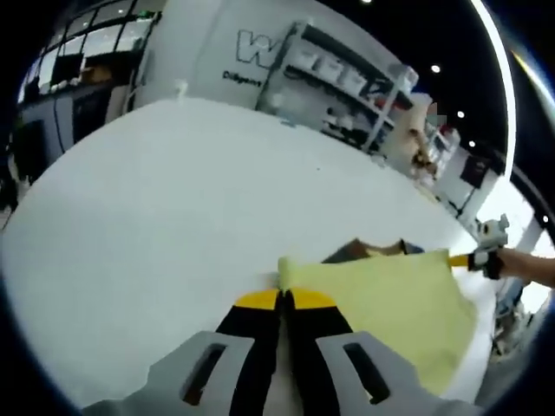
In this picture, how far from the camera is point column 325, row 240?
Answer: Depth: 8.2 in.
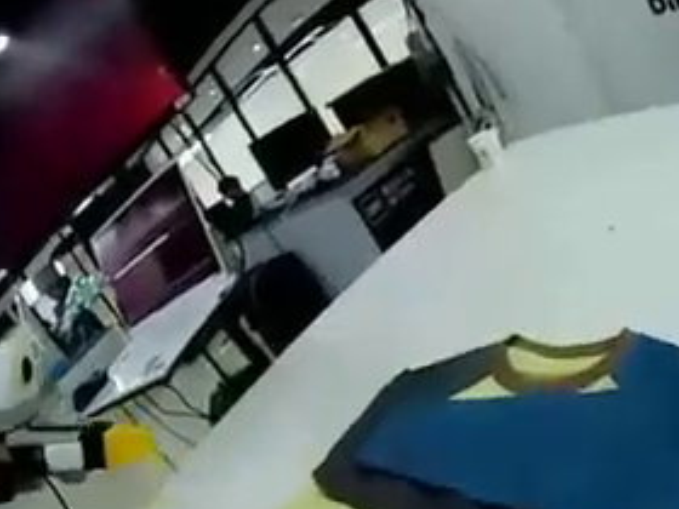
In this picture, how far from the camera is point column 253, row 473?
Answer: Depth: 21.4 in.
